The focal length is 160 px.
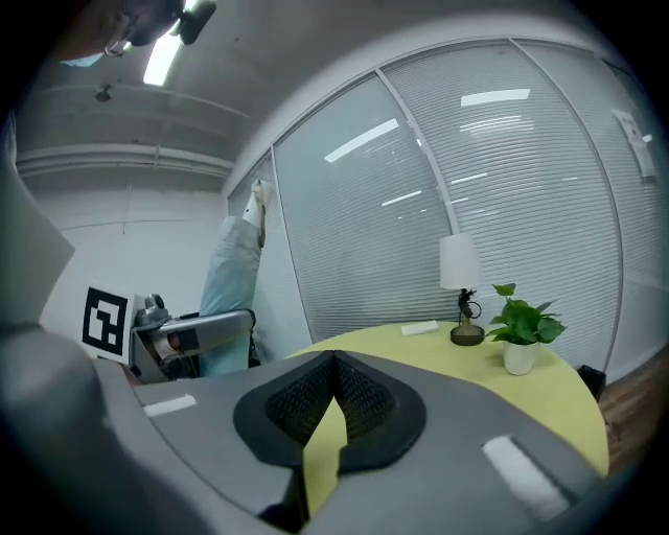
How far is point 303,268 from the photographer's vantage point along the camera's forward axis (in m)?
1.162

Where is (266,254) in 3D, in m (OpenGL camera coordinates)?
(-0.643, 0.132, -1.412)

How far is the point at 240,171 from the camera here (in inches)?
61.91

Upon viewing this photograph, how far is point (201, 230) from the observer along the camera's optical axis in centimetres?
170.2

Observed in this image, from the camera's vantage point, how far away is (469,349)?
38.8cm

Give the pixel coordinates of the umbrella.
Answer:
[230, 282]

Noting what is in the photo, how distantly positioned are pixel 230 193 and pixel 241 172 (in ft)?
1.119

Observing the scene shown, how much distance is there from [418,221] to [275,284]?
122.9 centimetres

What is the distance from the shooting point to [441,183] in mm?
611

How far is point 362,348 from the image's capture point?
2.047 feet

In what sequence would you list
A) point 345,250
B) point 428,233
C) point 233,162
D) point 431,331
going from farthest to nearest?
point 233,162 → point 345,250 → point 428,233 → point 431,331

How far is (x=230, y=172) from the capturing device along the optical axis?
1744 mm

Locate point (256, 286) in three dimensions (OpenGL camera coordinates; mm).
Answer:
(-832, -196, -1584)

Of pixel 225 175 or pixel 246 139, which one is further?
pixel 225 175

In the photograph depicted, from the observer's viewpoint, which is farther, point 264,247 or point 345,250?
point 264,247

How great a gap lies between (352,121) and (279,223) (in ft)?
3.054

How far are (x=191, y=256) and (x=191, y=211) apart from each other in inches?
24.92

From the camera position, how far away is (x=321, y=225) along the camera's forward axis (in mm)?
1028
